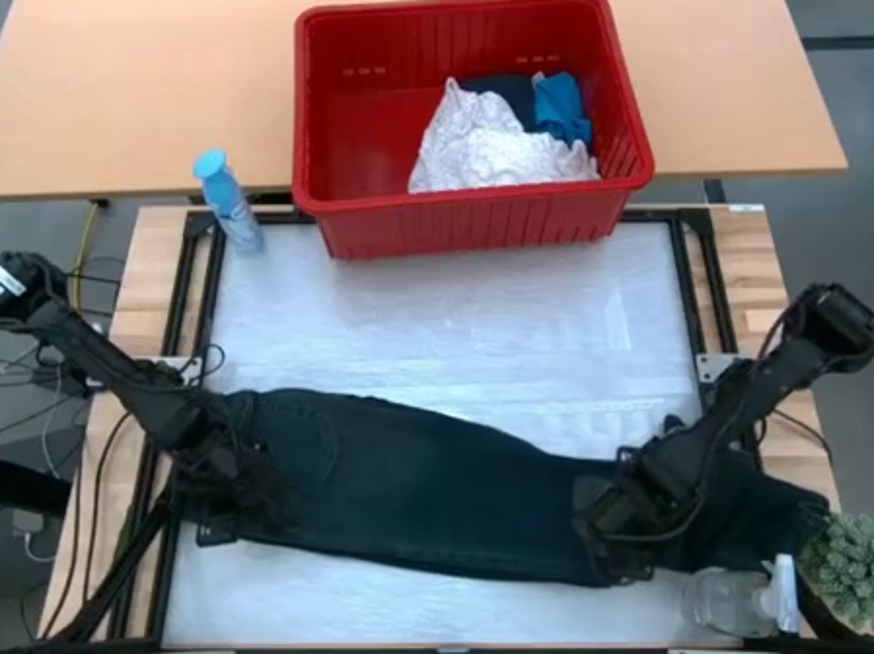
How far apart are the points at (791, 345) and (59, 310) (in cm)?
79.3
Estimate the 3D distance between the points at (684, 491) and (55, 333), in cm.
71.6
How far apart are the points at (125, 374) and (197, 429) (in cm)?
10.7
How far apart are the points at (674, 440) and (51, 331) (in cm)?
70.2
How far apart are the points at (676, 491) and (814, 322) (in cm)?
24.2
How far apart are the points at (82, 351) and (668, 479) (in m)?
0.675
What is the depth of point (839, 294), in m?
0.671
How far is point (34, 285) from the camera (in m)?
0.724
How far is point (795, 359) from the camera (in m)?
0.638
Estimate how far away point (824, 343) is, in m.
0.693
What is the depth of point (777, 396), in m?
0.647
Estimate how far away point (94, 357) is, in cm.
71.1
